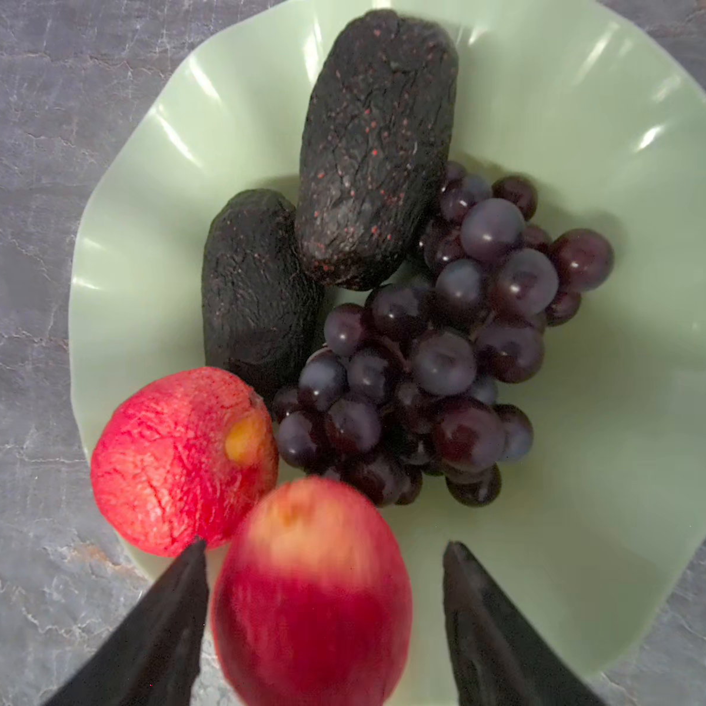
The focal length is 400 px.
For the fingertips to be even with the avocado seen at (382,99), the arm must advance 73 mm.
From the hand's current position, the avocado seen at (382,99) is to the right.
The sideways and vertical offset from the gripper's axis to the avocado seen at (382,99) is 19 mm to the right and 95 mm up.
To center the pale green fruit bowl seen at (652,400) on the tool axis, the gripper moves 98 mm to the right and 20 mm up.
